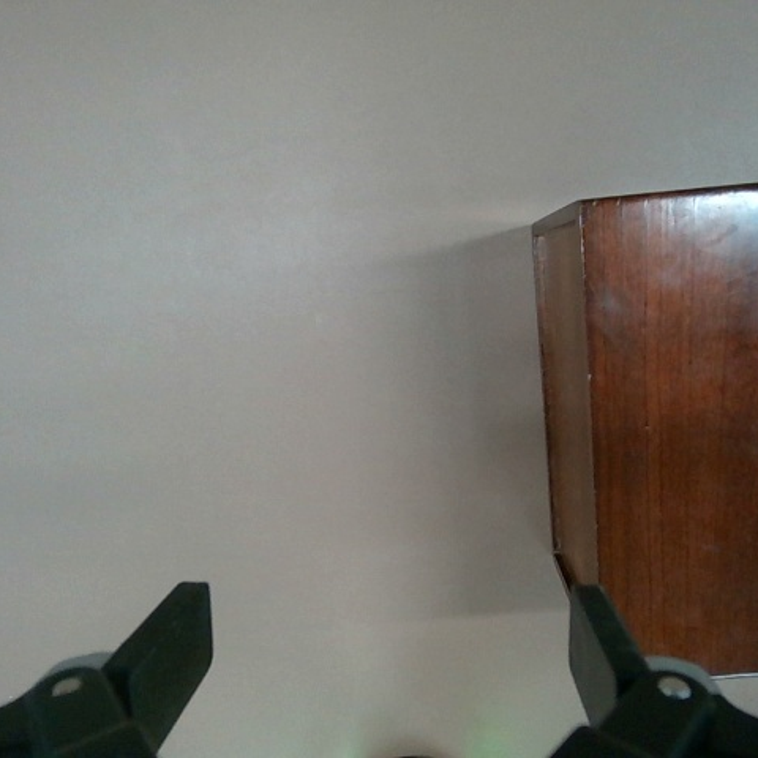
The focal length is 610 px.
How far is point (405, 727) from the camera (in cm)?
68.9
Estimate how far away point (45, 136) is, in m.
0.584
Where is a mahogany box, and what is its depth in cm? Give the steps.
Position in the image: (741, 411)
Edges: (729, 186), (756, 670)
Span in the image = √((756 − 729)² + (670 − 186)²) = 485 px
Actual span ≈ 33.8 cm
Distance from the camera = focal length × actual span ÷ span in the image = 610 × 33.8 ÷ 485 = 42.5 cm
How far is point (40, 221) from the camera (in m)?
0.599
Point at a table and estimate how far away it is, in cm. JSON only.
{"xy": [236, 318], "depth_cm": 61.2}
